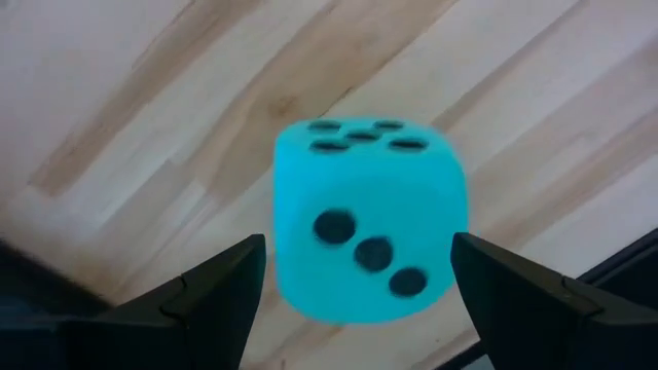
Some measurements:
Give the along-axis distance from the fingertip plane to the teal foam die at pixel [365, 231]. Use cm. 2.0 cm
